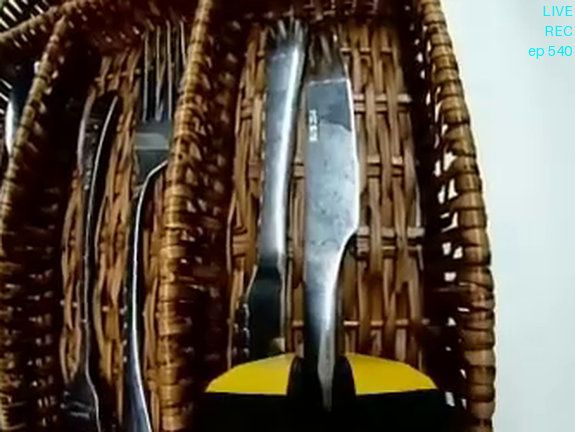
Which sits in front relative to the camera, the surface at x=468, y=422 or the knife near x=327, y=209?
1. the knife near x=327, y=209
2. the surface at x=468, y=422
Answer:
2.
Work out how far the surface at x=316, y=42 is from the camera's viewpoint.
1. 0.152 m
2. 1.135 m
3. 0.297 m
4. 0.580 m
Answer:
1.
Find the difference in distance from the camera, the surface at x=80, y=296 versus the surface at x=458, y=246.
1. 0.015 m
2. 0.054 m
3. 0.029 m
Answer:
2.
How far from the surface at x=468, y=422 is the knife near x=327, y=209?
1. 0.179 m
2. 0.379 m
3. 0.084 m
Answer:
3.
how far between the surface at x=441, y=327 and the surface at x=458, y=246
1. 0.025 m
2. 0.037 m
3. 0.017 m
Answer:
2.
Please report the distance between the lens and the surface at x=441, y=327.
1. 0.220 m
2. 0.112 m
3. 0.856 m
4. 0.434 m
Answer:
2.
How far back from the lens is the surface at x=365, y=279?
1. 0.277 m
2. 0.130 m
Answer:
2.
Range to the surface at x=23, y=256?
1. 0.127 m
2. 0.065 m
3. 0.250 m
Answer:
1.
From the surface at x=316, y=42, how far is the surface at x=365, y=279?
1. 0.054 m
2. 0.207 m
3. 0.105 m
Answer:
3.
